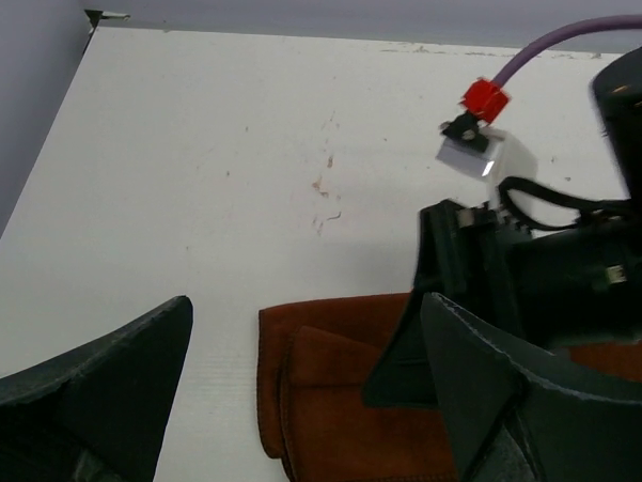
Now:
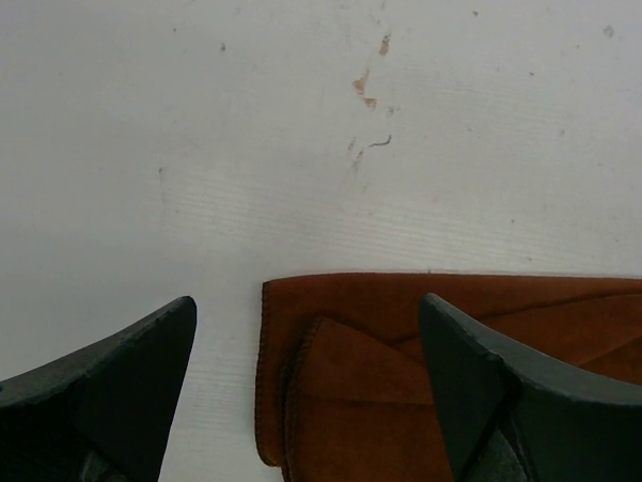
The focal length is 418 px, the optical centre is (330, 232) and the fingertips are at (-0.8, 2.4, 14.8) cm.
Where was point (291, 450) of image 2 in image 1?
[288, 439]
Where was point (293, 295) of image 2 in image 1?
[281, 315]
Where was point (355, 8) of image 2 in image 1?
[309, 144]
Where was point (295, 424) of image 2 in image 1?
[288, 412]
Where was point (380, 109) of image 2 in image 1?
[332, 197]
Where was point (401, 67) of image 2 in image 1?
[342, 173]
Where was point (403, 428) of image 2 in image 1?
[372, 403]
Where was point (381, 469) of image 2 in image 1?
[361, 444]
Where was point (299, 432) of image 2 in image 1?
[292, 417]
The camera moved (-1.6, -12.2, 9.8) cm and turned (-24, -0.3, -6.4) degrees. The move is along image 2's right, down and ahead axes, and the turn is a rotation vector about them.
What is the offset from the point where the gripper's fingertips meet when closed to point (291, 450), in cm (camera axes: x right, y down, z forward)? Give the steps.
Match in image 1: (288, 439)
Lens distortion: small
Corrected for the turn = (288, 439) rotated by (24, 0.3, 6.4) degrees = (283, 244)
Parallax in y = 244 − 450 = -206 px
Pixels from centre = 244 − 232 = 12 px
Depth = (focal length × move down − pixels from centre × move ahead) ÷ parallax = (418 × (-12.2) − 12 × 9.8) ÷ (-206) = (-5099.6 − 117.6) ÷ (-206) = -5217.2 ÷ (-206) = 25.3 cm
Right of the camera = (x − centre x) × depth ÷ focal length = (291 − 330) × 25.3 ÷ 418 = -2.4 cm
Down from the camera = (y − centre y) × depth ÷ focal length = (450 − 232) × 25.3 ÷ 418 = 13.2 cm
Offset = (right, down, depth) − fingertips = (-2.4, 13.2, 25.3) − (-0.8, 2.4, 14.8) = (-1.6, 10.8, 10.5) cm
Would the fingertips close on that exact spot? no
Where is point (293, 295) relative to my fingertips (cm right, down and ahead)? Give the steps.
Match in image 1: (281, 315)
Lens distortion: small
Corrected for the turn = (281, 315) rotated by (24, 0.3, 6.4) degrees = (284, 132)
Parallax in y = 132 − 295 = -163 px
Pixels from centre = 132 − 232 = -100 px
Depth = (focal length × move down − pixels from centre × move ahead) ÷ parallax = (418 × (-12.2) − (-100) × 9.8) ÷ (-163) = (-5099.6 − (-980)) ÷ (-163) = -4119.6 ÷ (-163) = 25.3 cm
Right of the camera = (x − centre x) × depth ÷ focal length = (293 − 330) × 25.3 ÷ 418 = -2.2 cm
Down from the camera = (y − centre y) × depth ÷ focal length = (295 − 232) × 25.3 ÷ 418 = 3.8 cm
Offset = (right, down, depth) − fingertips = (-2.2, 3.8, 25.3) − (-0.8, 2.4, 14.8) = (-1.4, 1.4, 10.5) cm
Would the fingertips close on that exact spot? no
